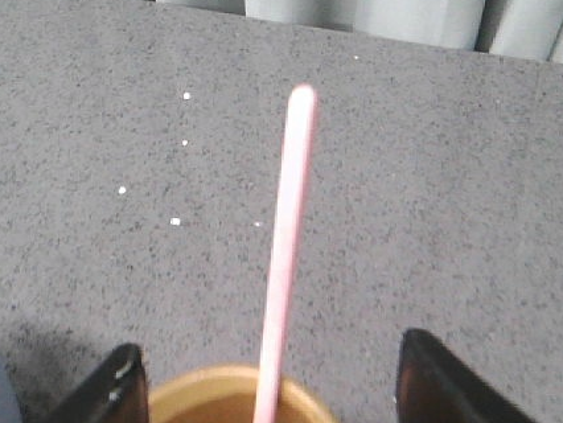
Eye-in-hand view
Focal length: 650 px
- the spot at pixel (504, 61) minus the spot at pixel (196, 418) depth: 27.0cm
- measured depth of the spot at pixel (161, 143): 45.0cm
- the spot at pixel (189, 238) z distance from camera: 39.9cm
- the spot at pixel (328, 265) distance from lens: 38.5cm
- the spot at pixel (375, 239) to the spot at pixel (161, 143) dist: 16.4cm
- the spot at pixel (375, 239) depth from viewpoint: 39.5cm
- est. distance the spot at pixel (530, 327) to the spot at pixel (328, 265): 11.5cm
- range to the spot at pixel (530, 327): 35.7cm
